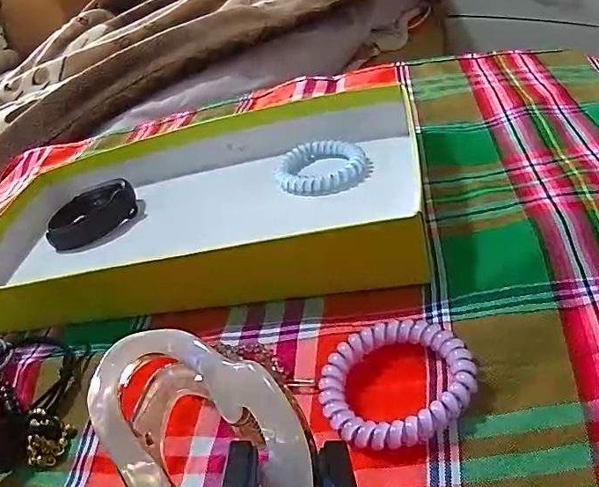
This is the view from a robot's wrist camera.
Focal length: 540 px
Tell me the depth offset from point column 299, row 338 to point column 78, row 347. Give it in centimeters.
3.3
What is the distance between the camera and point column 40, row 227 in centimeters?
37.5
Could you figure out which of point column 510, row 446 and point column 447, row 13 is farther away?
point column 447, row 13
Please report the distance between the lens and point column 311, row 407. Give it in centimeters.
18.5
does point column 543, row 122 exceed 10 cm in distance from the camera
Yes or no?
yes
